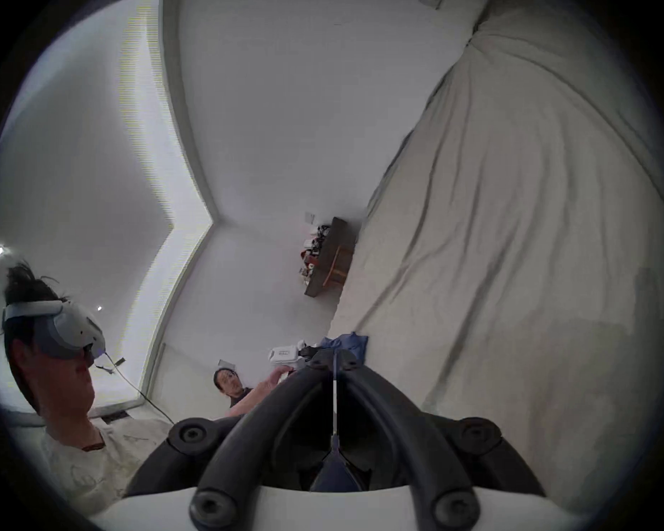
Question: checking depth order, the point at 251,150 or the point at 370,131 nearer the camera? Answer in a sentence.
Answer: Comparing how far the point at 251,150 and the point at 370,131 are from the camera, the nearer is the point at 370,131.

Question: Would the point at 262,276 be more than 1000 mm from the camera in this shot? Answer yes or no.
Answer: yes

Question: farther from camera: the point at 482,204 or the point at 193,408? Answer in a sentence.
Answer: Between the point at 482,204 and the point at 193,408, the more distant from the lens is the point at 193,408.

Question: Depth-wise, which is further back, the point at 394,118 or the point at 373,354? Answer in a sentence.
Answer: For the point at 394,118 versus the point at 373,354, the deeper object is the point at 394,118.

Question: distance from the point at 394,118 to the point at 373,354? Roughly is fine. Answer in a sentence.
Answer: The Euclidean distance from the point at 394,118 to the point at 373,354 measures 1291 mm.

